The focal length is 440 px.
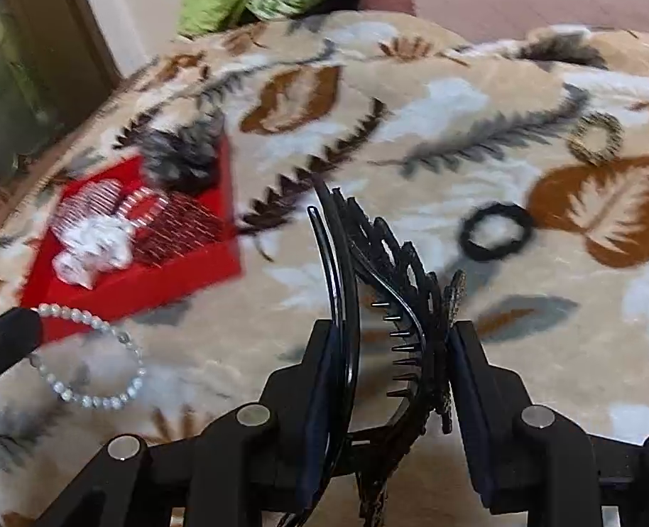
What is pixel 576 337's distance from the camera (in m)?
0.211

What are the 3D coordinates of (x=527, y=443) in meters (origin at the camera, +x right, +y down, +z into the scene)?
(0.036, 0.035, 0.070)

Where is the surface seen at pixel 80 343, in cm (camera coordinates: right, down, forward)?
(-21.2, 7.2, 33.0)

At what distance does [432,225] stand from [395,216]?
0.033 meters

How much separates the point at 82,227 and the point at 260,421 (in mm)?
400

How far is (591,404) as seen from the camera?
0.181 meters

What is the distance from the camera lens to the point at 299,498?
0.069 m

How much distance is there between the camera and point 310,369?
98mm

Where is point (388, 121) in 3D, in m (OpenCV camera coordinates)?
(0.066, -0.149, 0.438)

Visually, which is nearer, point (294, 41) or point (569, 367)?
point (569, 367)

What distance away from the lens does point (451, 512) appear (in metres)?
0.165

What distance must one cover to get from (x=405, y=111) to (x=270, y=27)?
0.360 meters

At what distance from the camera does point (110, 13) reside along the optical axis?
39.84 inches

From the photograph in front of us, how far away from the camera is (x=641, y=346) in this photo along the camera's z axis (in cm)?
19.6

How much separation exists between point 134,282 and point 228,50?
518 mm

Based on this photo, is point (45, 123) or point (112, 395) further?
point (45, 123)

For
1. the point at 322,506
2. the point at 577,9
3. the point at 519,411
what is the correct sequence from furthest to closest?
the point at 577,9 > the point at 322,506 > the point at 519,411

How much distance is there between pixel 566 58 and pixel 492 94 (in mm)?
132

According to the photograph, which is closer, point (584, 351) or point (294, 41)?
point (584, 351)

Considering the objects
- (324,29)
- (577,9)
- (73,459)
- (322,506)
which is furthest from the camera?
(324,29)

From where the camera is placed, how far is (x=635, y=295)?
0.220m

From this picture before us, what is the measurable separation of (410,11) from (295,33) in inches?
7.36

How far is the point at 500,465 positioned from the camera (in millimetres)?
68
